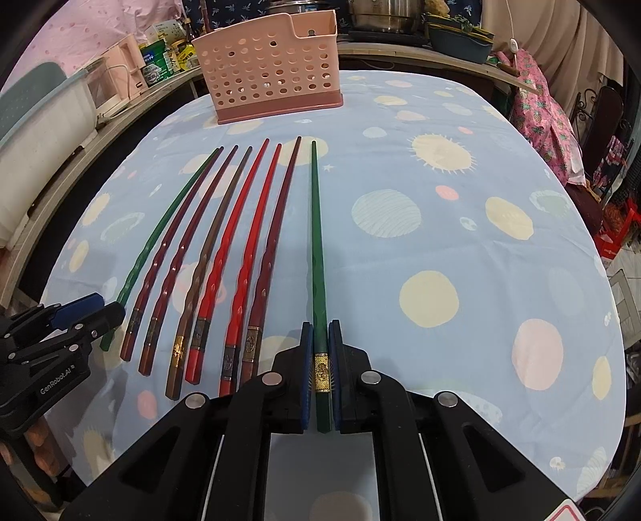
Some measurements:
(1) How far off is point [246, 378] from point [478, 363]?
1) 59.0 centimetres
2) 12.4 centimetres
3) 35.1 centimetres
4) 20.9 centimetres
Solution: 2) 12.4 centimetres
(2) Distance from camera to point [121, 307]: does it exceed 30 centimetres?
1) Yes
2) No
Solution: 2) No
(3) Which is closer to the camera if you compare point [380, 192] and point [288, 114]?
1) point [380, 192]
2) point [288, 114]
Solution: 1) point [380, 192]
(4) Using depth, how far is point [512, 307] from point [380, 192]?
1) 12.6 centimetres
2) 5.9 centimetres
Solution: 1) 12.6 centimetres
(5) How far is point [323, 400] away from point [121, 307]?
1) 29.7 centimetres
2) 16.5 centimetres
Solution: 2) 16.5 centimetres
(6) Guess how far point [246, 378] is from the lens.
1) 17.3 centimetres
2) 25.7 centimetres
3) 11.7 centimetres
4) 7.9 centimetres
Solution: 3) 11.7 centimetres
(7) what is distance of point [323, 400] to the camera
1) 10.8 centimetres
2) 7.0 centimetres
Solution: 1) 10.8 centimetres
